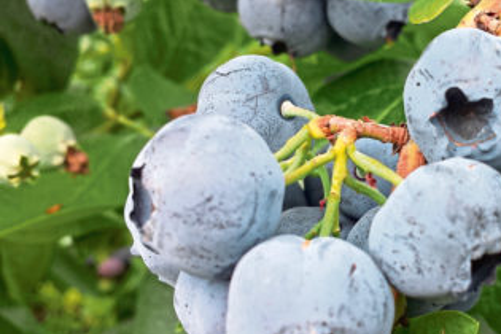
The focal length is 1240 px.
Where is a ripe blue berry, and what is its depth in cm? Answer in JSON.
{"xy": [202, 196], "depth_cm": 11.4}
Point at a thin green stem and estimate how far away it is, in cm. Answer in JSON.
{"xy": [336, 190], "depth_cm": 11.9}
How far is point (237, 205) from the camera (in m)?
0.11
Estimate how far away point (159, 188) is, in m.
0.11
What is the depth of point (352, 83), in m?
0.21
